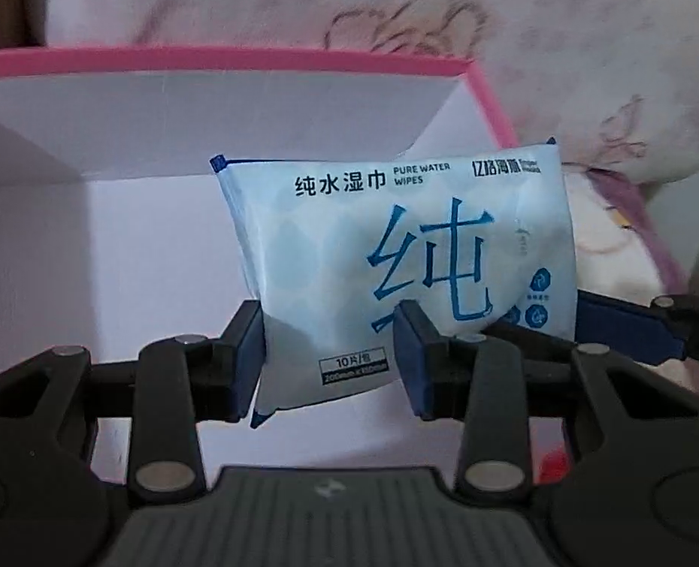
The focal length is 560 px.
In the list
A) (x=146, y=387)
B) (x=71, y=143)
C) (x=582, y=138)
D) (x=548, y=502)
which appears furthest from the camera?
(x=582, y=138)

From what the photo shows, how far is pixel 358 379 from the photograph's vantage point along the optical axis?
154 millimetres

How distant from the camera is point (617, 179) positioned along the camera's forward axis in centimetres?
44.7

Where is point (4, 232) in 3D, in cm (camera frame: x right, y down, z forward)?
(-18.8, -2.2, 26.6)

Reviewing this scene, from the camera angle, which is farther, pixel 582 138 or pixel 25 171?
pixel 582 138

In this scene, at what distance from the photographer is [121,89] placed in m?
0.230

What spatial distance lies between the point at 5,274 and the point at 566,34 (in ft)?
1.138

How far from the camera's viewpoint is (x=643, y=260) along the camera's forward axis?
1.352 ft

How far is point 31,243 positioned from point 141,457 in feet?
0.826

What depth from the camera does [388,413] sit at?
30.9cm

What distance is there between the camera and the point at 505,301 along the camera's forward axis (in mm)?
171

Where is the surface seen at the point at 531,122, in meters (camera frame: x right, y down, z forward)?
(0.124, -0.106, 0.357)

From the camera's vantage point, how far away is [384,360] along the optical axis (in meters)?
0.156

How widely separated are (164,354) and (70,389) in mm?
21

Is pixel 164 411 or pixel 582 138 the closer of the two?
pixel 164 411

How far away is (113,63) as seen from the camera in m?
0.214

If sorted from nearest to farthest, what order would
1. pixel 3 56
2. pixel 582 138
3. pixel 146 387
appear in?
1. pixel 146 387
2. pixel 3 56
3. pixel 582 138

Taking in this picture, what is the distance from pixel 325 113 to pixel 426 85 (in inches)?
2.25

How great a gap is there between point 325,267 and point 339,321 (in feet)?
0.049

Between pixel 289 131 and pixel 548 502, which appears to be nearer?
pixel 548 502

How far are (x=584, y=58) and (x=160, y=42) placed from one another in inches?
10.07

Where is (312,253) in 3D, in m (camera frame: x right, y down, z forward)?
(-0.010, -0.008, 0.148)

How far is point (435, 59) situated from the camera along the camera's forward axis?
0.902 feet
